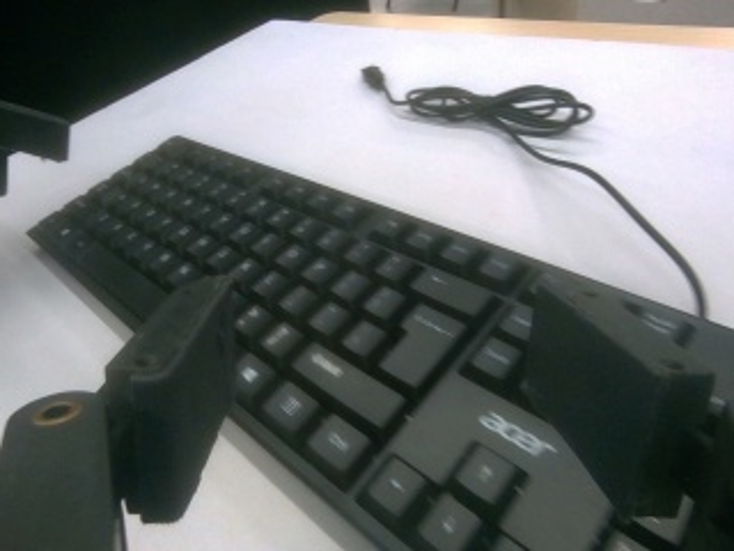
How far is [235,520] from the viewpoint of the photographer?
16.9cm

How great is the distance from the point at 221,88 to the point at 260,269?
30.2cm

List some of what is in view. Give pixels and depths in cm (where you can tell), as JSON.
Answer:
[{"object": "keyboard", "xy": [310, 285], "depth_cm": 22.3}, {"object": "coiled cable", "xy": [505, 109]}]

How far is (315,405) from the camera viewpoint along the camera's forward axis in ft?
0.574

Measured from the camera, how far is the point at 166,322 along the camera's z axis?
7.9cm

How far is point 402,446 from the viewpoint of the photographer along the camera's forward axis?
0.161 metres

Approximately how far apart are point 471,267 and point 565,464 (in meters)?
0.086

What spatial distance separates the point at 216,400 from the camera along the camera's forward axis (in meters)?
0.085

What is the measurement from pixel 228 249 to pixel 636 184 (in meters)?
0.213

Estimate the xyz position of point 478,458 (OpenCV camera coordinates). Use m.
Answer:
(0.034, 0.056, 0.154)

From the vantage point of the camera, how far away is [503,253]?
8.33 inches

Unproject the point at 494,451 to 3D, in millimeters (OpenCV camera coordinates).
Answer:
(39, 54, 156)

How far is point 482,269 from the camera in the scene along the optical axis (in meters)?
0.207

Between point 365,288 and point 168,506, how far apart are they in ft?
0.477

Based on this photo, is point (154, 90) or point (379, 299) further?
point (154, 90)

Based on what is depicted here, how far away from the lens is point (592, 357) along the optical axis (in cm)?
8.2

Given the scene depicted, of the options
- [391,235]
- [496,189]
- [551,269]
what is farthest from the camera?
[496,189]

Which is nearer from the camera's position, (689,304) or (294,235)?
(689,304)
